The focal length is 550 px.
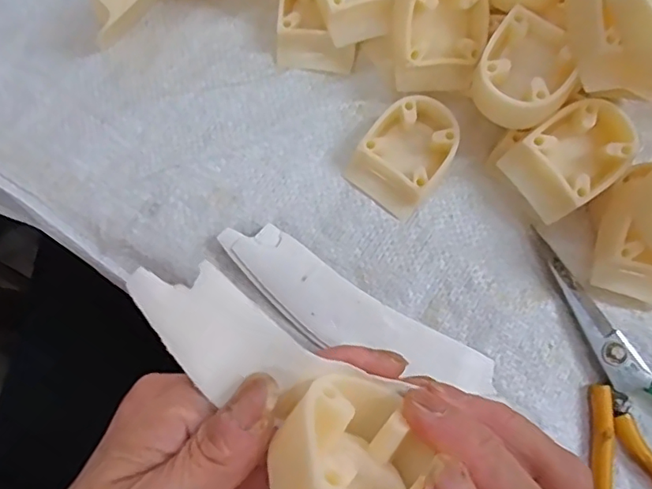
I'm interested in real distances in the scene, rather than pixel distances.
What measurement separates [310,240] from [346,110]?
8.1 cm

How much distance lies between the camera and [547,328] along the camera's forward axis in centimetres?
29.3

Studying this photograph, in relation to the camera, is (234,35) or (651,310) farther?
(234,35)

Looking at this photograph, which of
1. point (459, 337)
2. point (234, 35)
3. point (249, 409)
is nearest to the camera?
point (249, 409)

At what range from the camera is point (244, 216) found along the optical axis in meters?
0.301

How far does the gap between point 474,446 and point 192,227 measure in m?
0.197

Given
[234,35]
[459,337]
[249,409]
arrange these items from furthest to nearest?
[234,35], [459,337], [249,409]

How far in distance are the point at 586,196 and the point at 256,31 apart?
0.210m

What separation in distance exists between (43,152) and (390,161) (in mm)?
192

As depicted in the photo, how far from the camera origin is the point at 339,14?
0.990 feet

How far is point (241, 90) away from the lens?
0.321 metres

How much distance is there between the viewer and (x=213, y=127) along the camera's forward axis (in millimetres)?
313

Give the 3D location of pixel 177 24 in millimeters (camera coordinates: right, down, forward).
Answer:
(-89, -133, 332)

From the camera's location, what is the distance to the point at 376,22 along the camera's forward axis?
308 mm

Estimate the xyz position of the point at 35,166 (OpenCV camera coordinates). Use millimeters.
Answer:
(-160, -43, 303)

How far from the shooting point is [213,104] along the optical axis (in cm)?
31.7

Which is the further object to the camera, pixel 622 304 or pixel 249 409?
pixel 622 304

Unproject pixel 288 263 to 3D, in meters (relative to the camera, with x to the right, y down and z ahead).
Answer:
(-0.020, 0.010, 0.290)

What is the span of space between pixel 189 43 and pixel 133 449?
0.249m

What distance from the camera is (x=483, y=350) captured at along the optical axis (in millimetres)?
290

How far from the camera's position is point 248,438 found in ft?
0.506

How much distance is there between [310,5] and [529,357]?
0.236m

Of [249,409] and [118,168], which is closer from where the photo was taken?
[249,409]
